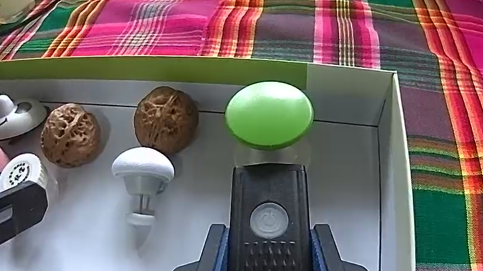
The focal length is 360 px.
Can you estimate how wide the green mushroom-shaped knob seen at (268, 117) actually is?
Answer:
3.4 centimetres
